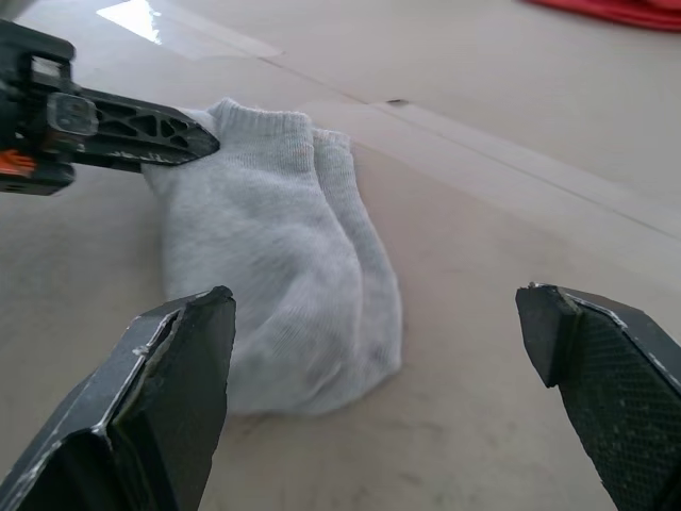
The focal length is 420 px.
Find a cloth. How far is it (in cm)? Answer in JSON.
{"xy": [266, 218], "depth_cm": 19.3}
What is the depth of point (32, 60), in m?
0.164
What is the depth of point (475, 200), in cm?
22.6
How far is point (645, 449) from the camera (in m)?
0.063
